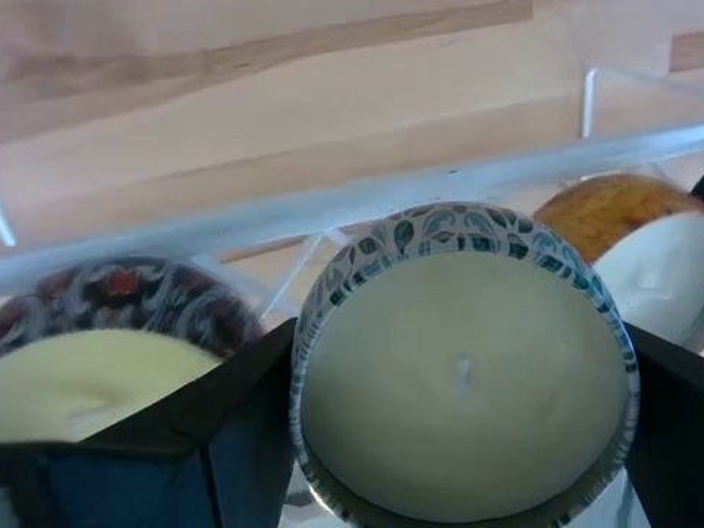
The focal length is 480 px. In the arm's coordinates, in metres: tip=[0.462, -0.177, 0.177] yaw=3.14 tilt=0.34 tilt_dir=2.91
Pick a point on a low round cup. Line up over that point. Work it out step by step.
Low round cup: pixel (662, 248)
Spot straight below the gripper: (460, 345)
Error right in the image ≈ 0.062 m
Error up in the image ≈ 0.013 m
Image right, in the arm's axes = (cos(yaw), sin(yaw)) = (cos(3.14), sin(3.14)) = (-1.000, 0.002)
Image up, in the arm's axes = (-sin(yaw), cos(yaw)) = (-0.002, -1.000)
Move = error right × image right + error up × image up = 0.062 × (-1.000, 0.002) + 0.013 × (-0.002, -1.000) = (-0.062, -0.013) m
Goal = tip + move = (0.462, -0.177) + (-0.062, -0.013) = (0.400, -0.190) m
Distance to move = √((-0.062)² + (-0.013)²) = 0.063 m
Lined up before moving (within 0.02 m)? 0.063 ≥ 0.02, so no
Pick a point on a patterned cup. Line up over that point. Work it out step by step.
Patterned cup: pixel (402, 299)
Spot straight below the gripper: (460, 345)
Error right in the image ≈ -0.017 m
Error up in the image ≈ 0.021 m
Image right, in the arm's axes = (cos(yaw), sin(yaw)) = (cos(3.14), sin(3.14)) = (-1.000, 0.002)
Image up, in the arm's axes = (-sin(yaw), cos(yaw)) = (-0.002, -1.000)
Move = error right × image right + error up × image up = -0.017 × (-1.000, 0.002) + 0.021 × (-0.002, -1.000) = (0.017, -0.021) m
Goal = tip + move = (0.462, -0.177) + (0.017, -0.021) = (0.479, -0.198) m
Distance to move = √(0.017² + (-0.021)²) = 0.027 m
Lined up before moving (within 0.02 m)? 0.027 ≥ 0.02, so no
